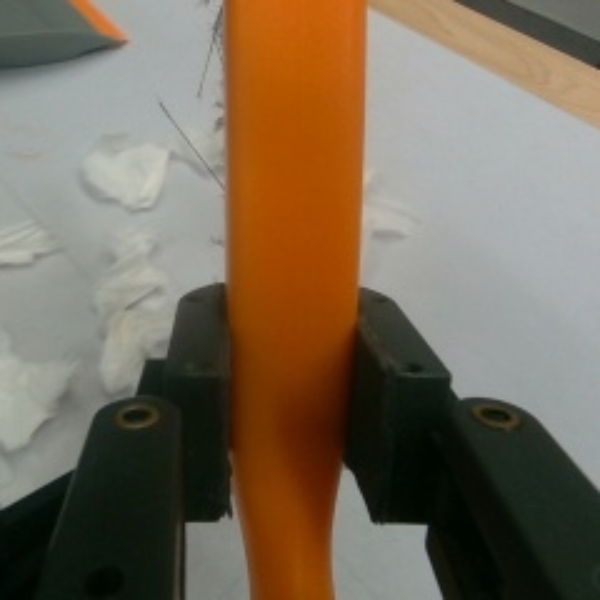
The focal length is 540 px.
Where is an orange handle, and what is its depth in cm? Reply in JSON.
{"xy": [296, 38], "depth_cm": 8.0}
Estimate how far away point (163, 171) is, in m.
0.300
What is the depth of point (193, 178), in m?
0.299
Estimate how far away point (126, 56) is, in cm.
36.6
